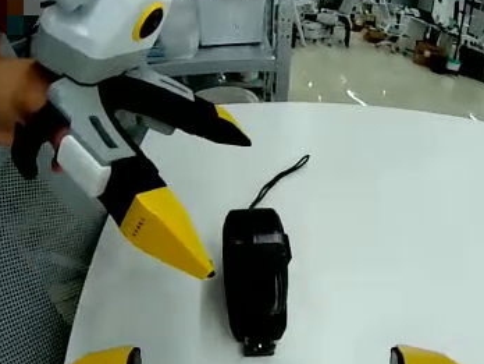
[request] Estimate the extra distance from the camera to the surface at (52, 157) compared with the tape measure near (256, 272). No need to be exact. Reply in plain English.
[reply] The distance from the camera to the surface at (52, 157) minus the distance to the tape measure near (256, 272) comes out to 4 inches.
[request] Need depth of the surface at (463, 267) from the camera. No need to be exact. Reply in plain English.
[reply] From the viewpoint of this photo, the surface at (463, 267) is 10 inches away.
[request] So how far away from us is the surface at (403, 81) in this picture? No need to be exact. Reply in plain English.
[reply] In camera coordinates, the surface at (403, 81) has a depth of 121 inches.
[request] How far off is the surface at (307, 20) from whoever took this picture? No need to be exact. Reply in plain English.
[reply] From where the picture was taken, the surface at (307, 20) is about 165 inches away.
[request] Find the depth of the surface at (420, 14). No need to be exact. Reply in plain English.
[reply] The estimated depth of the surface at (420, 14) from the camera is 149 inches.
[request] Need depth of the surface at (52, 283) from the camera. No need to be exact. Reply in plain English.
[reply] In this image, the depth of the surface at (52, 283) is roughly 10 inches.
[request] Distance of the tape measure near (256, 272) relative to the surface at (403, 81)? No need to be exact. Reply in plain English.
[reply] Measured in 3D, the distance from the surface at (403, 81) to the tape measure near (256, 272) is 146 inches.
